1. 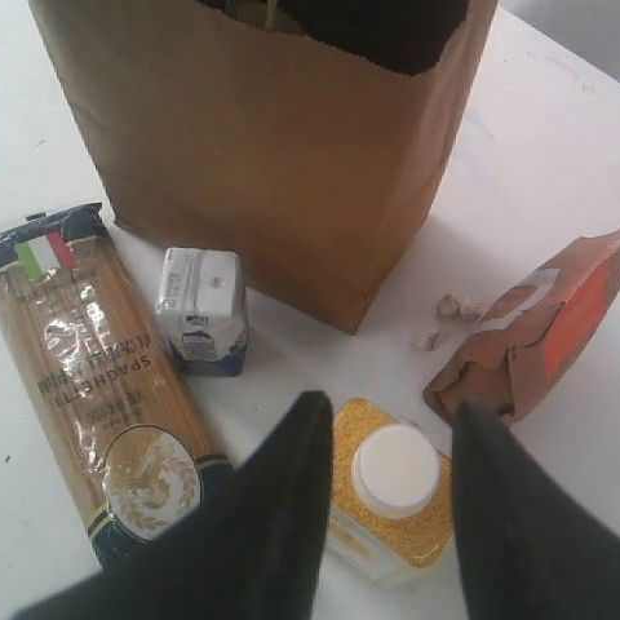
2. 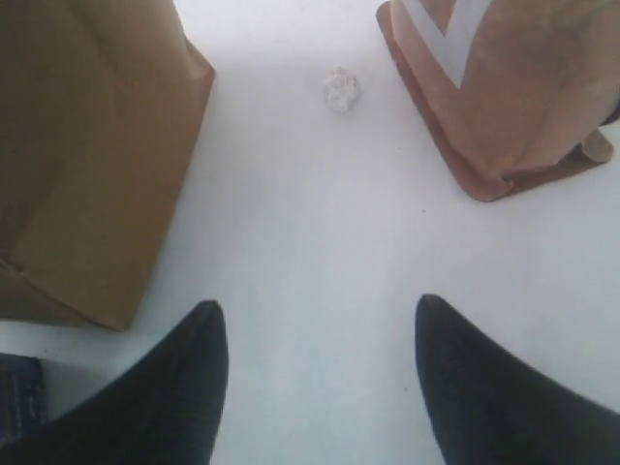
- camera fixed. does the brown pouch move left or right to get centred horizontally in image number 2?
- Right
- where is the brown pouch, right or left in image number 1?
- Right
